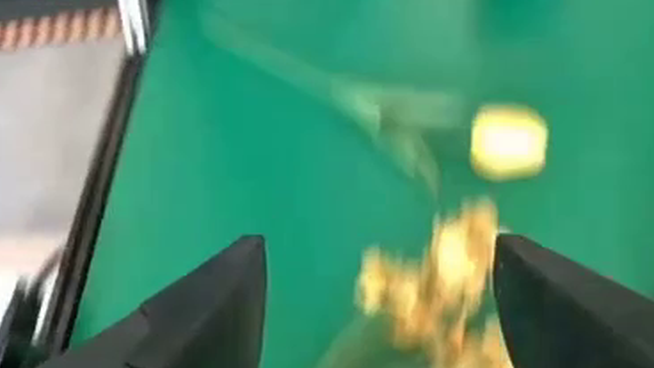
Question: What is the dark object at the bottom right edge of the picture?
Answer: It is one of the gripper's black fingers.

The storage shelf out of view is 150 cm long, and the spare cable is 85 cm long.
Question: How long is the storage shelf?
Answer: 150 cm

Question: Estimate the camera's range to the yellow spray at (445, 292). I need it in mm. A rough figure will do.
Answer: About 320 mm

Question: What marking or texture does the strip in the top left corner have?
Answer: Reddish-brown stripes or ridges

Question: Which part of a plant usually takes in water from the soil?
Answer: The roots

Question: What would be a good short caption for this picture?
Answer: Blurry gripper view over a green surface

